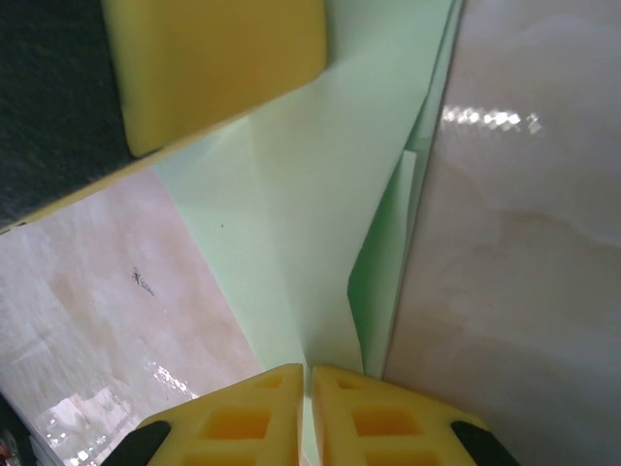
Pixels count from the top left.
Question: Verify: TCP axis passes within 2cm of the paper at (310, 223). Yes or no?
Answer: No.

